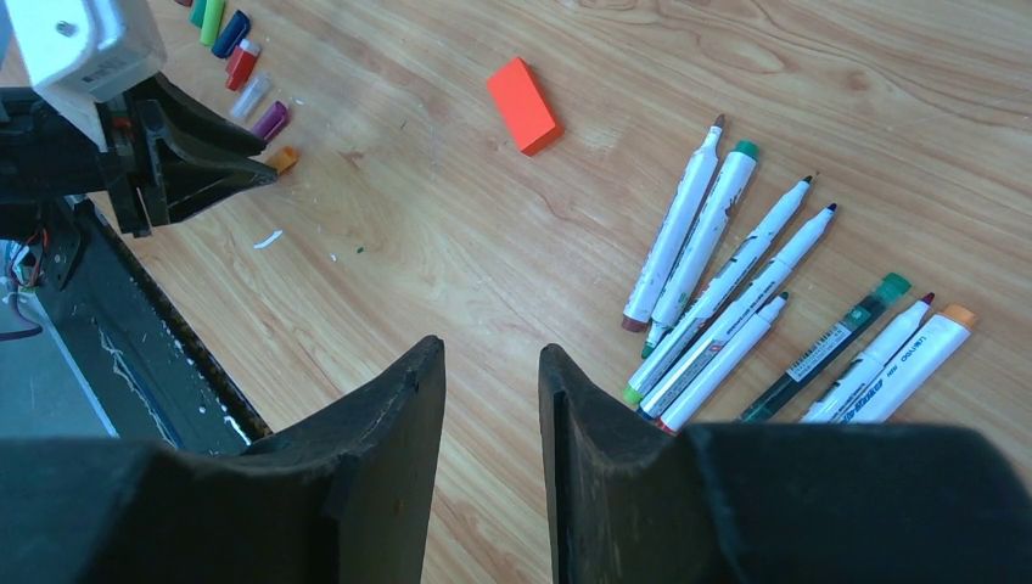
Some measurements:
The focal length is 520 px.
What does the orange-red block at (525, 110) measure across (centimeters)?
2.6
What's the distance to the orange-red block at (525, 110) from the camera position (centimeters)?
28.7
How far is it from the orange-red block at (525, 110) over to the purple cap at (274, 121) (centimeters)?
21.4
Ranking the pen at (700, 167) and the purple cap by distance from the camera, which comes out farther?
purple cap
